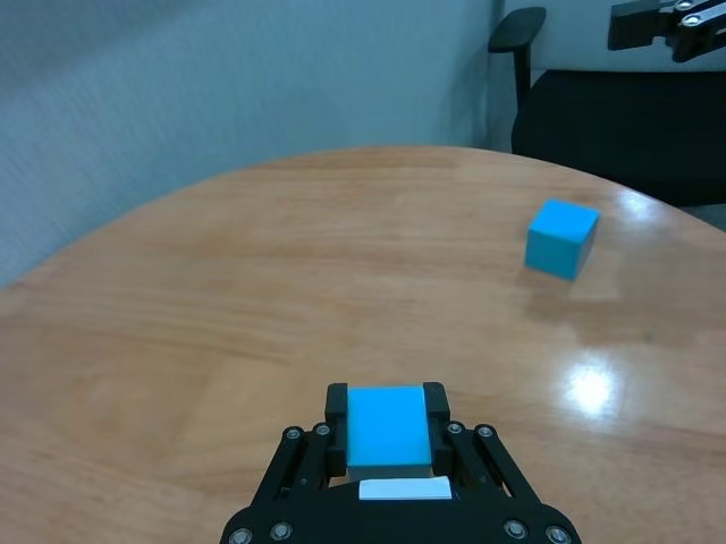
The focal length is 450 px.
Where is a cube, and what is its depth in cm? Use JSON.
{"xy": [560, 235], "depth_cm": 24.3}
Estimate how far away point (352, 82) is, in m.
0.692
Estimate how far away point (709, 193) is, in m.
0.794
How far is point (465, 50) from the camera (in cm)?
102.6
